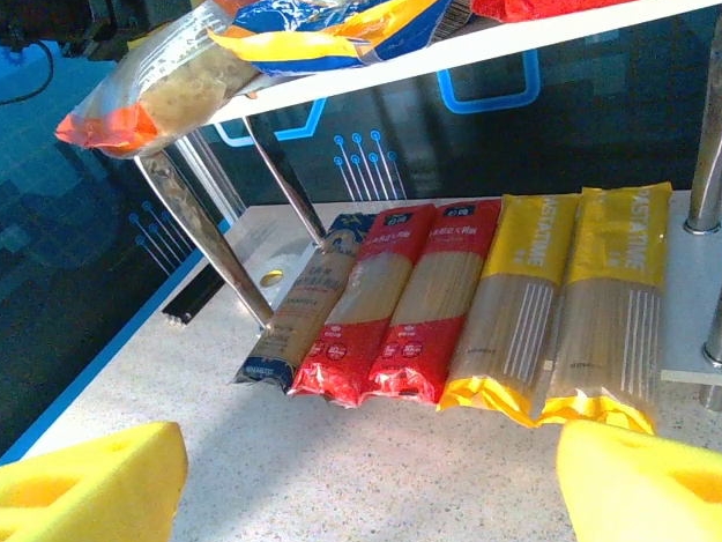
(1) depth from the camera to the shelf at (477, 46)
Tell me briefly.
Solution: That's 24 cm.
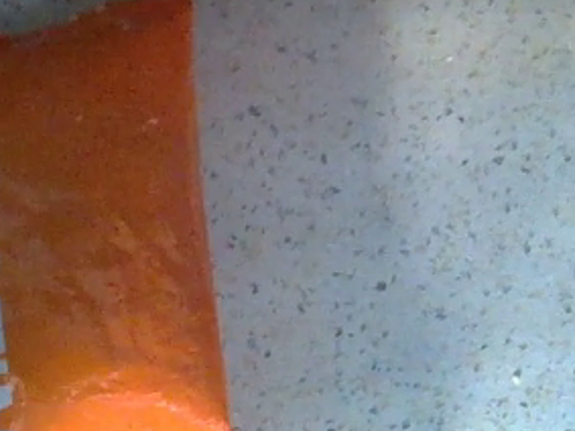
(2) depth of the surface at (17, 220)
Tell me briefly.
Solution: That's 19 cm.
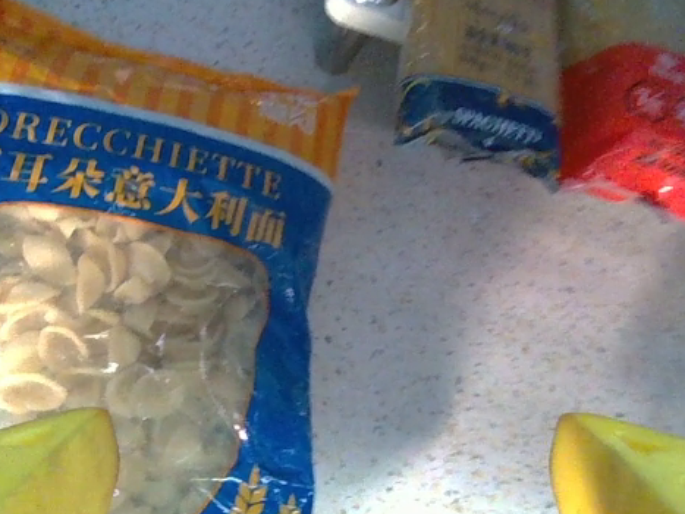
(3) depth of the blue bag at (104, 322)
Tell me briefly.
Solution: That's 21 cm.
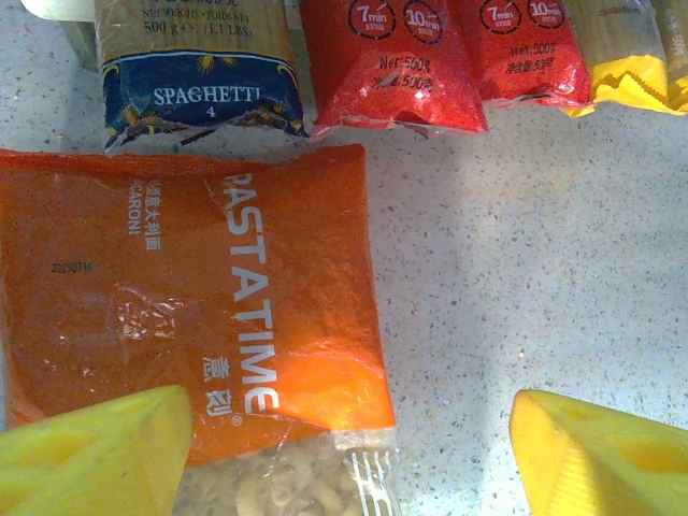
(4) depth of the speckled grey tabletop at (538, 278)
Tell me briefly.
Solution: That's 30 cm.
